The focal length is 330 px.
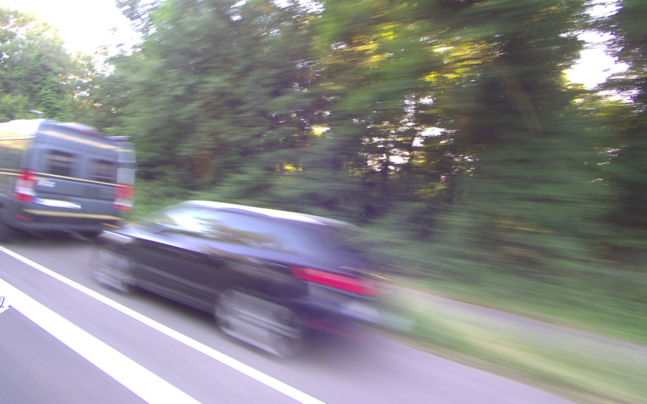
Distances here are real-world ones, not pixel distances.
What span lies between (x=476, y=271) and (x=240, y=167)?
11.8 meters

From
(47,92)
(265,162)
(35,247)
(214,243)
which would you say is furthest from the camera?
(47,92)

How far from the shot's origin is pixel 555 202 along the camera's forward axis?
29.1 feet

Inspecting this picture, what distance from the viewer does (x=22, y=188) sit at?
633 centimetres

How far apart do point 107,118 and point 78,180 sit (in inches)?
674

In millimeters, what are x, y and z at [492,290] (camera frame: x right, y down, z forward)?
(3956, 1811, 7842)

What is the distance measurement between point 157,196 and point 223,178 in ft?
11.6

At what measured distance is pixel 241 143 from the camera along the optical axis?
15.9 meters

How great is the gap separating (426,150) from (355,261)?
65.9ft

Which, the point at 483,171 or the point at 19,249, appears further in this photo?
the point at 483,171

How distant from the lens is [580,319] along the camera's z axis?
22.6ft

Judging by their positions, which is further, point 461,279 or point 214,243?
point 461,279

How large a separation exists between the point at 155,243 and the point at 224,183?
11.5 m

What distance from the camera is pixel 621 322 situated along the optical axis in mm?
6875

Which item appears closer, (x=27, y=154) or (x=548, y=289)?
(x=27, y=154)

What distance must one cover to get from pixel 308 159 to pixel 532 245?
8507 millimetres

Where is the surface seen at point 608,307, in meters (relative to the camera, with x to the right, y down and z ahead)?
(6.06, 1.99, 7.11)

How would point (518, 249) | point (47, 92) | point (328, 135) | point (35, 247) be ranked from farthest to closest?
point (47, 92) → point (328, 135) → point (518, 249) → point (35, 247)

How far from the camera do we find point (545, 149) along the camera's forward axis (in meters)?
8.36

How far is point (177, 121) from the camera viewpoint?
1461 centimetres

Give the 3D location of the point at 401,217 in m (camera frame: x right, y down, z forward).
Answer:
(2.63, 0.22, 11.37)

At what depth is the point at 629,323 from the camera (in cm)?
649

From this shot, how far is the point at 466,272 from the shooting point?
876 cm
